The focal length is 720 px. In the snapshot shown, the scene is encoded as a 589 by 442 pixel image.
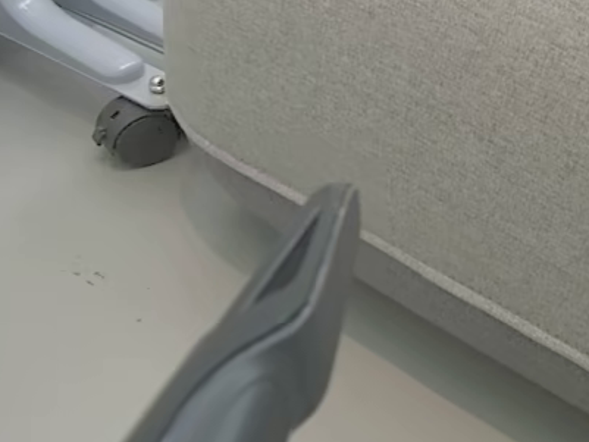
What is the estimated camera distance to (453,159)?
1.160 feet

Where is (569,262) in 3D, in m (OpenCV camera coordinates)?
(0.134, 0.021, 0.338)

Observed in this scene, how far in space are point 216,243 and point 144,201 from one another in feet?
0.232

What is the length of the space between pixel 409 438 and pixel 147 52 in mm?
401

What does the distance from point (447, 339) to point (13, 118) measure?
0.414m

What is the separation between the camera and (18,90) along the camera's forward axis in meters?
0.703

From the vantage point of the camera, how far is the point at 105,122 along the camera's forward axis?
0.624 meters

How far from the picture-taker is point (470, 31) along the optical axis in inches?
12.48

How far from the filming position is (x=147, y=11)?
27.36 inches

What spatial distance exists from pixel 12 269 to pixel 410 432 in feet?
0.974

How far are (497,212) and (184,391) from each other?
0.296m

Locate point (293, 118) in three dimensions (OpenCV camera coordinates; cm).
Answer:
(0.0, -5.8, 41.6)

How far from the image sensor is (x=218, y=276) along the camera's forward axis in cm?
56.1

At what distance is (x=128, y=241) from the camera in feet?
1.907

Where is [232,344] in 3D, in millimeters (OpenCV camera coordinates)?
(-6, 13, 83)

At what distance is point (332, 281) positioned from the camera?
93 mm

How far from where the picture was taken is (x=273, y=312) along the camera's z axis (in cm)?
8.5
